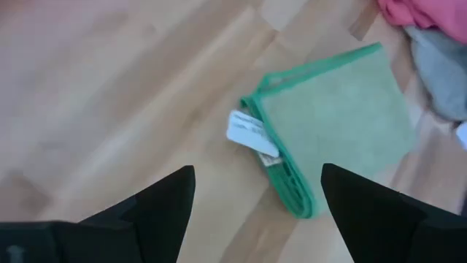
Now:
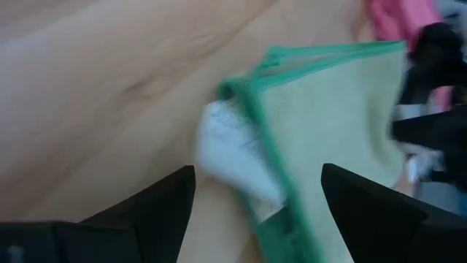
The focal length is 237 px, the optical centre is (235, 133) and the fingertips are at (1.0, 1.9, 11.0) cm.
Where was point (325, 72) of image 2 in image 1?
[313, 80]
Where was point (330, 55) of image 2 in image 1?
[315, 69]
